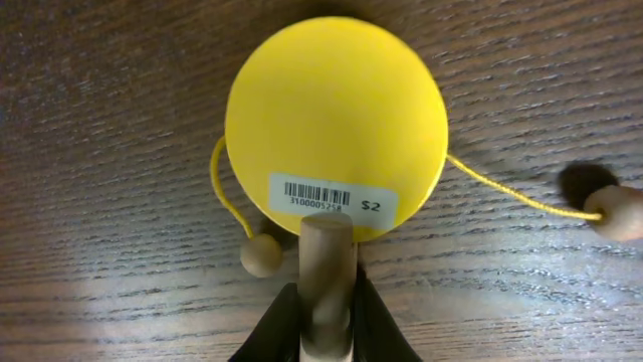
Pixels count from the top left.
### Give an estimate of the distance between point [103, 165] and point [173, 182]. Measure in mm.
Just about 23 millimeters.

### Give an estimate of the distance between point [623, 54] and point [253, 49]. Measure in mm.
Just about 81 millimeters.

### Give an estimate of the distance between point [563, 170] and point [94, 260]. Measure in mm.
Just about 143 millimeters.

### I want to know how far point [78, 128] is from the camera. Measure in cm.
Somewhere near 9.5 centimeters.

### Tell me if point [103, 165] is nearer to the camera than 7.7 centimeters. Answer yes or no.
no

